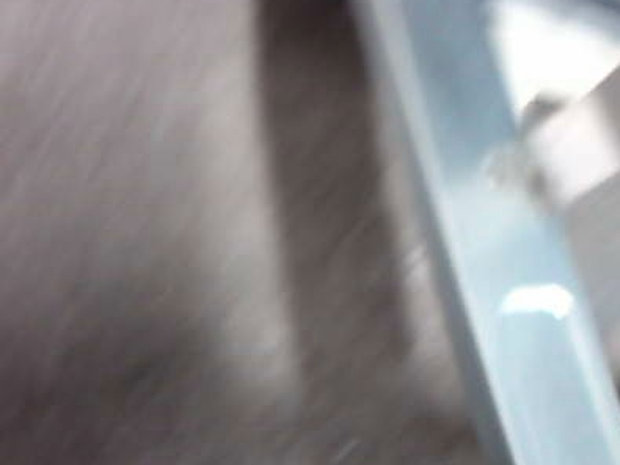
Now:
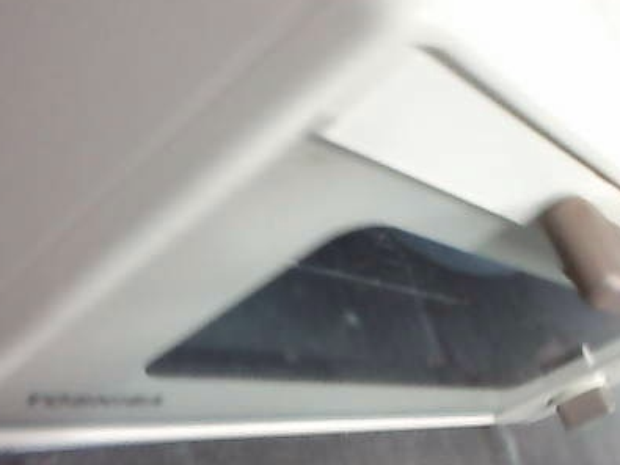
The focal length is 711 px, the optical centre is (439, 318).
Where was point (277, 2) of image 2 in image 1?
out of view
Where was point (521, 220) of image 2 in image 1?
out of view
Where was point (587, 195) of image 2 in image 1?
out of view
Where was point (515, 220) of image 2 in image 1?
out of view
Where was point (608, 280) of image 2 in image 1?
out of view
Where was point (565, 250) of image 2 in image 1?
out of view
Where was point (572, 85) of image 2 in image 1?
out of view
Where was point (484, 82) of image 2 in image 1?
out of view
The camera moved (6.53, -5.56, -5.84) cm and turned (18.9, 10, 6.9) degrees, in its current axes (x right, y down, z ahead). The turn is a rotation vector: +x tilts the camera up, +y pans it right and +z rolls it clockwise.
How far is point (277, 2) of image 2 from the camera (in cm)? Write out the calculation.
In image 1: out of view, so can't triangulate
Depth ≈ 11.4 cm
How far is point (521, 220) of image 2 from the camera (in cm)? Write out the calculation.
In image 1: out of view, so can't triangulate
Depth ≈ 18.0 cm
